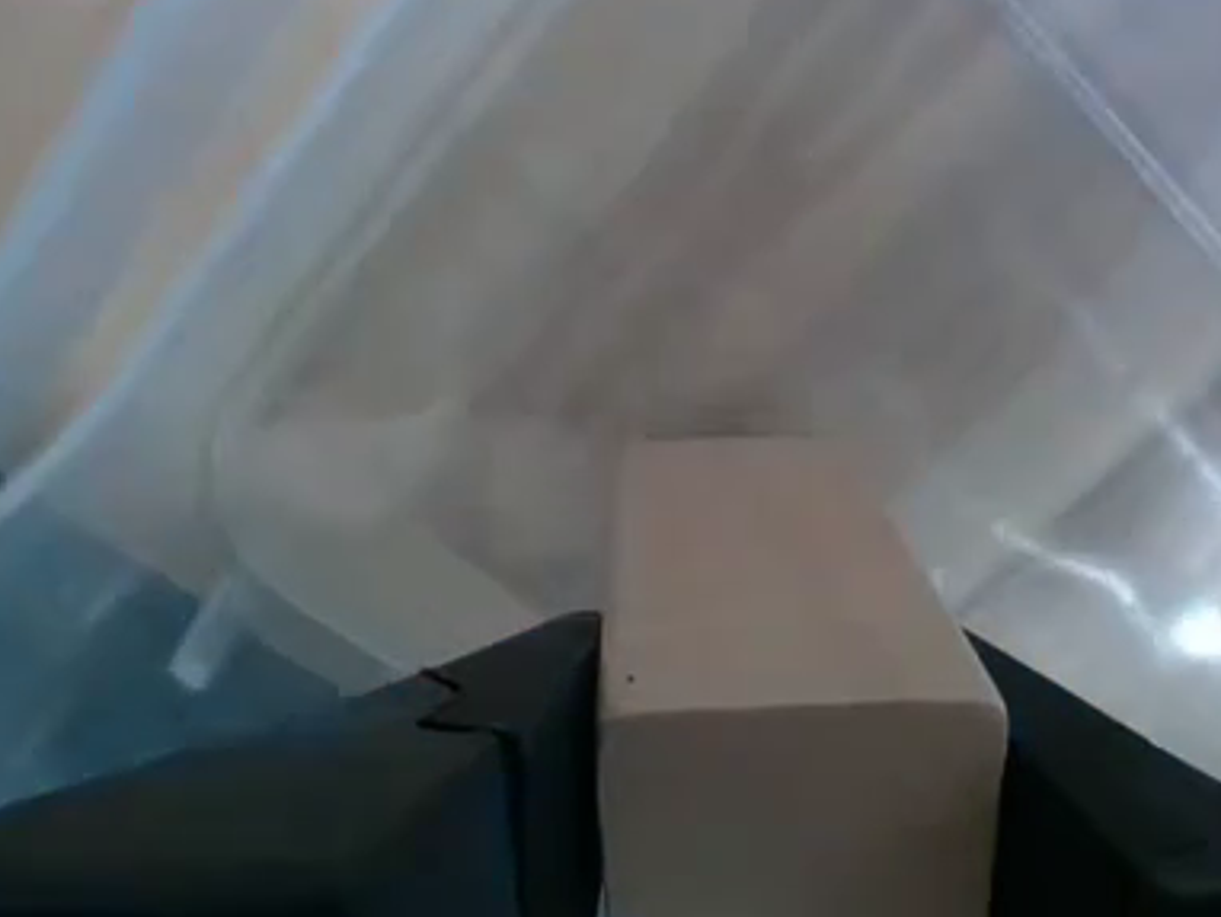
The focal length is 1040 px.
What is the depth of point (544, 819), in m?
0.071
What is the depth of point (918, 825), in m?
0.078
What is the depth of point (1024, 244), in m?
0.134
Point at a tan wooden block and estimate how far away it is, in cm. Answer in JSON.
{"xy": [778, 624], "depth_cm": 8.7}
